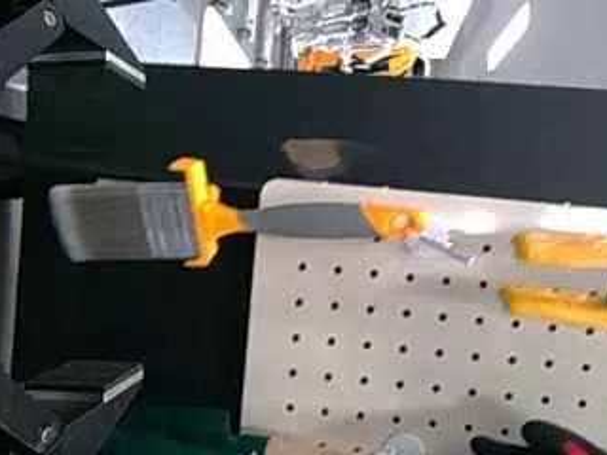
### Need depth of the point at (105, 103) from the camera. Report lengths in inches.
Estimated at 16.1 in.

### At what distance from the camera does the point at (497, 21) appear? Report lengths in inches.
About 97.7 in.

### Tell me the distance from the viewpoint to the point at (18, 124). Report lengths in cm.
The depth is 42.7 cm.

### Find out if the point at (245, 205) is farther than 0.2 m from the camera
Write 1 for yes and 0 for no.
1

